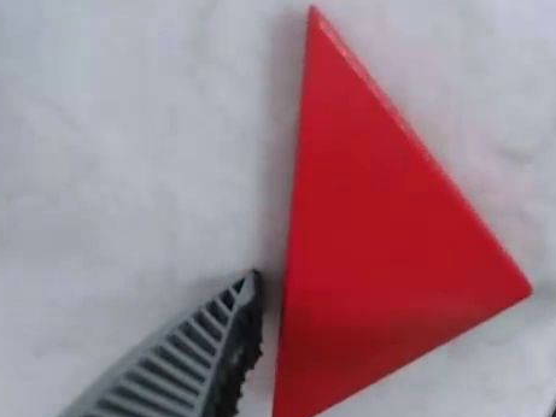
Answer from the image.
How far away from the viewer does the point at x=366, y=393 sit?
Roughly 13.2 centimeters
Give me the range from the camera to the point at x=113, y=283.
Roughly 12.1 centimeters
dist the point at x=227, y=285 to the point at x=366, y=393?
Roughly 4.6 centimeters
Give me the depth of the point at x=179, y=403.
Roughly 8.9 centimeters
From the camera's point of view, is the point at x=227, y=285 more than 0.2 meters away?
Nope
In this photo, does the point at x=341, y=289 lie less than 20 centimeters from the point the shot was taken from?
Yep
